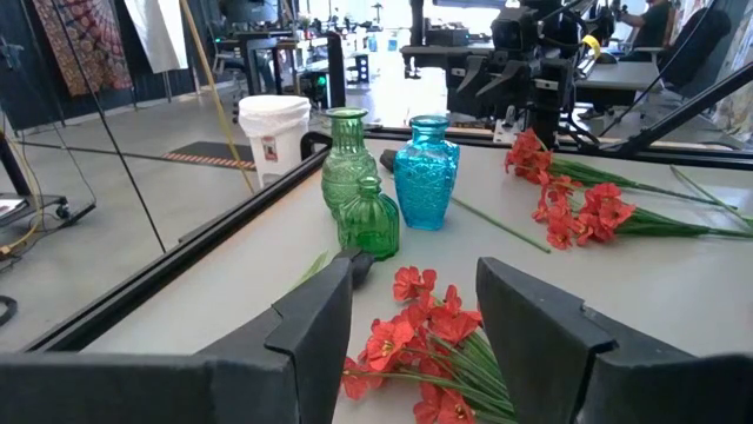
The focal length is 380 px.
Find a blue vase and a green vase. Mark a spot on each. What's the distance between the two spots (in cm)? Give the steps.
Blue vase: pixel (427, 158), depth ~ 42.0 cm
Green vase: pixel (370, 216), depth ~ 39.4 cm
Gap in the image plane ~ 8.9 cm
Depth gap = 42.0 - 39.4 = 2.6 cm
Straight-line distance = sqrt(gap in the image plane**2 + depth gap**2) = sqrt(8.9**2 + 2.6**2) = 9.3 cm
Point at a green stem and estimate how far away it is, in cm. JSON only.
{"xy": [461, 204], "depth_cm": 52.0}
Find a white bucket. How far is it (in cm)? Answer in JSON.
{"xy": [273, 116], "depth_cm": 206.2}
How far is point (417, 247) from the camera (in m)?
0.43
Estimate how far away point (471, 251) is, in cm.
42.0
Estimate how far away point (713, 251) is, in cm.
41.0
